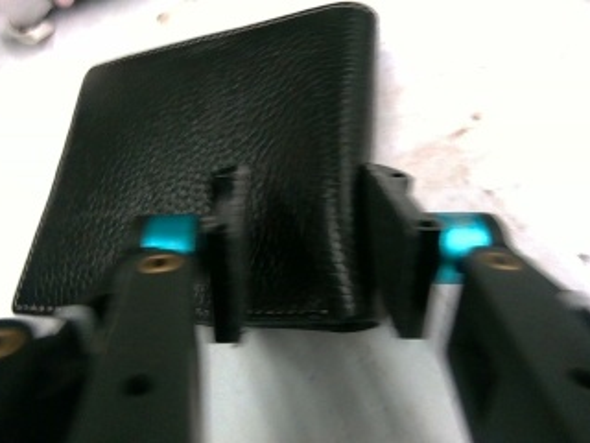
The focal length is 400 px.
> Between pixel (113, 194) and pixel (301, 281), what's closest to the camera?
pixel (301, 281)
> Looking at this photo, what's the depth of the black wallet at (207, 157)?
~114 mm
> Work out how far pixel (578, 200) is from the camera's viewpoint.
~106 mm
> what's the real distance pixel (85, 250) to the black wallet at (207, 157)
~46 mm
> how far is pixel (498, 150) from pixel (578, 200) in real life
~23 mm
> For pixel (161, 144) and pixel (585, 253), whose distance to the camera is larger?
pixel (161, 144)
